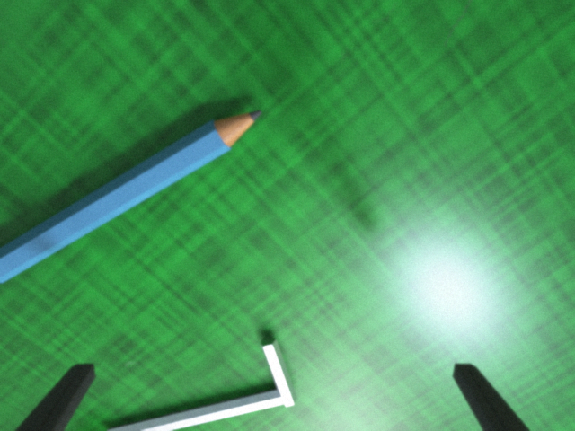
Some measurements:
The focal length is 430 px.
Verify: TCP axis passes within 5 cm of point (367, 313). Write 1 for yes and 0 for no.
1
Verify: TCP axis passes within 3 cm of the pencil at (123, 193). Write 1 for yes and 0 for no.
0
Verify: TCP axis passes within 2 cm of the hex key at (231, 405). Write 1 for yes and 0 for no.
0
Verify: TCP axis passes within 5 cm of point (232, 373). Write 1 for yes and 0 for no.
1
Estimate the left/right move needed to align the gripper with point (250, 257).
0.8 cm left.
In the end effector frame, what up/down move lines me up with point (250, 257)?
1.4 cm up.
